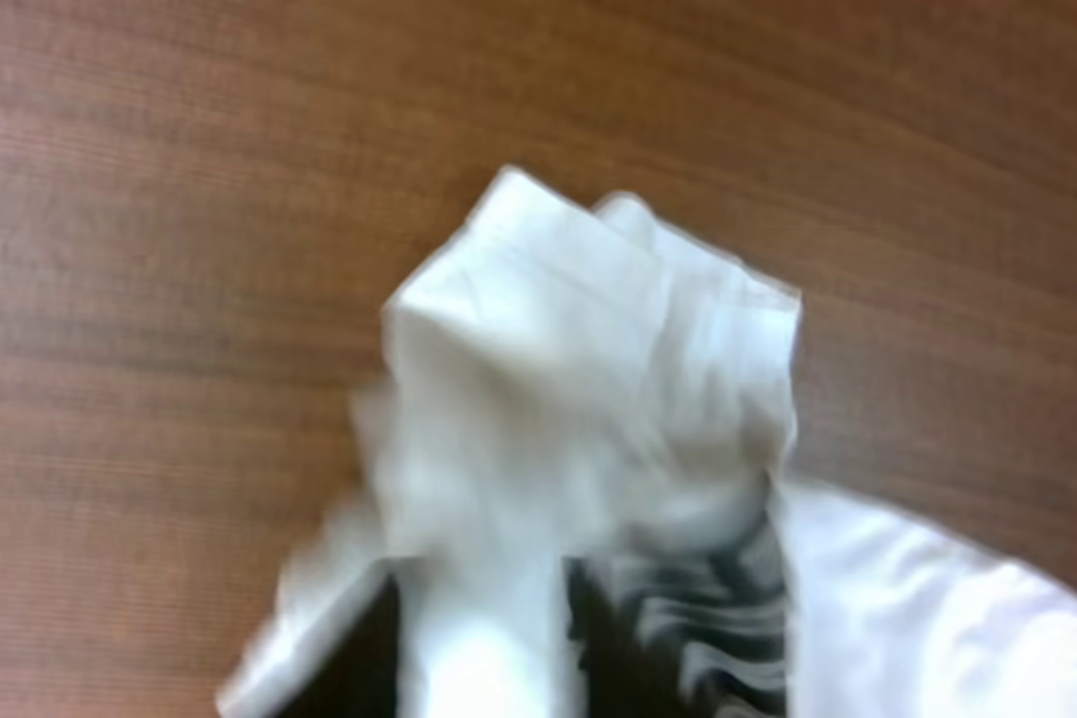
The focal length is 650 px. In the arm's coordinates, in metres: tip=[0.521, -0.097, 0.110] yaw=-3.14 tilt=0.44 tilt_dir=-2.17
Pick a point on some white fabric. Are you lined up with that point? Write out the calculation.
White fabric: at (579, 421)
Where the gripper would land: (400, 430)
Gap right in the picture ≈ 0.060 m
Gap up in the picture ≈ 0.001 m
Picture right, in the arm's axes = (cos(yaw), sin(yaw)) = (cos(-3.14), sin(-3.14)) = (-1.000, -0.002)
Picture up, in the arm's axes = (-sin(yaw), cos(yaw)) = (0.002, -1.000)
Move = gap right × picture right + gap up × picture up = 0.060 × (-1.000, -0.002) + 0.001 × (0.002, -1.000) = (-0.060, -0.001) m
Target = tip + move = (0.521, -0.097) + (-0.060, -0.001) = (0.461, -0.098) m
Length of the move = √((-0.060)² + (-0.001)²) = 0.060 m
Lined up (within 0.02 m)? 0.060 ≥ 0.02, so no
